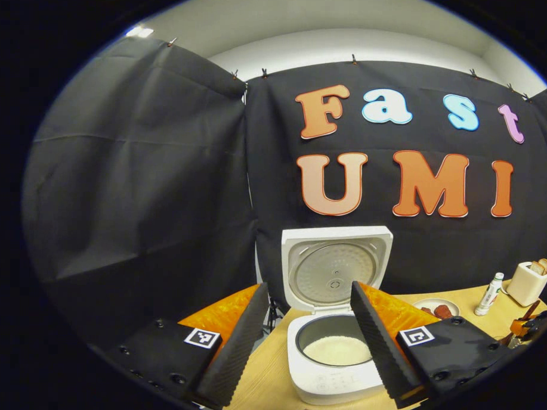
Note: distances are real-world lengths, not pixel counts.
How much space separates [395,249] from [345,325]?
18.40 inches

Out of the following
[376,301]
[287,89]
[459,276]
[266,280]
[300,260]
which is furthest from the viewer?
[266,280]

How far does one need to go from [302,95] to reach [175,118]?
2.126ft

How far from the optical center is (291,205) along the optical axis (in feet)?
3.182

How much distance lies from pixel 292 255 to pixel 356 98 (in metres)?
0.856

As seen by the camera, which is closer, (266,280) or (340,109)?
(340,109)

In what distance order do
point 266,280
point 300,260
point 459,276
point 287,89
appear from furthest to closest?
point 266,280, point 287,89, point 459,276, point 300,260

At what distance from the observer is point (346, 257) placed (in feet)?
1.195

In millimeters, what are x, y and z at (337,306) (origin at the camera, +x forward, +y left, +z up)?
(405, -155, -299)

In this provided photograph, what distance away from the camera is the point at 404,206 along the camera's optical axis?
0.640 meters

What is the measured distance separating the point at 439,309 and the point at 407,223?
1.434ft

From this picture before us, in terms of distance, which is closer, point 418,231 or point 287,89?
point 418,231

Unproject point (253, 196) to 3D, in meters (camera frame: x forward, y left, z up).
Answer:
(1.043, 0.112, 0.050)

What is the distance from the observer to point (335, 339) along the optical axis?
38.7 centimetres

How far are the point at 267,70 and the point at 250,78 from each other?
133mm

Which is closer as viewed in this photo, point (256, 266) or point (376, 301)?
point (376, 301)

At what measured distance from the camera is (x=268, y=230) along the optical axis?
1.039 meters

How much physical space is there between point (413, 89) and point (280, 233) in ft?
3.619

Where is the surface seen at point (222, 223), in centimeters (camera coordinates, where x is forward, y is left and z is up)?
(84.1, 23.5, -9.1)

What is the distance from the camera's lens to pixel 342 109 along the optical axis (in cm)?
76.2

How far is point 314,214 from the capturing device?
888 millimetres

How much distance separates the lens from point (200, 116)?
734 mm
